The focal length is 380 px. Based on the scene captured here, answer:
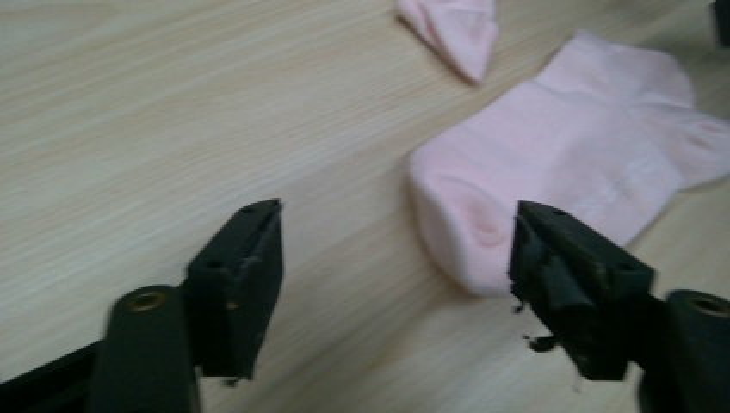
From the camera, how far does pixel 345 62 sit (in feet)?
0.540

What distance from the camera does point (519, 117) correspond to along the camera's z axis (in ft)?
0.542

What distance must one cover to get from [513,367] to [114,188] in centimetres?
14.7

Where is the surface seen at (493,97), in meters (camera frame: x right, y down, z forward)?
(0.060, -0.051, 0.173)

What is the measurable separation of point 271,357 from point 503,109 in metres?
0.137

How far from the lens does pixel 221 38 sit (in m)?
0.157

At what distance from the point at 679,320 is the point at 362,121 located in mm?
120

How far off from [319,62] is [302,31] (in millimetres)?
19

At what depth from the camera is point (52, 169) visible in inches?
4.84

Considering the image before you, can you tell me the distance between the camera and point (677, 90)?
0.632 feet

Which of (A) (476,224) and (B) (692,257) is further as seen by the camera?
(B) (692,257)

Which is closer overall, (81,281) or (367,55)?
(81,281)

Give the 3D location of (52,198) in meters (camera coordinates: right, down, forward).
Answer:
(-0.101, -0.003, 0.119)

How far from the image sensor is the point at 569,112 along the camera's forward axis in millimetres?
171

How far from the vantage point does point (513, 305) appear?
13.4 cm

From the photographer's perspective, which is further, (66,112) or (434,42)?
(434,42)

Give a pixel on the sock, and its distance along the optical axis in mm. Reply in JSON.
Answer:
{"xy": [586, 162], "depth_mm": 160}

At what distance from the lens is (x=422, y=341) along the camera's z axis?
0.402ft
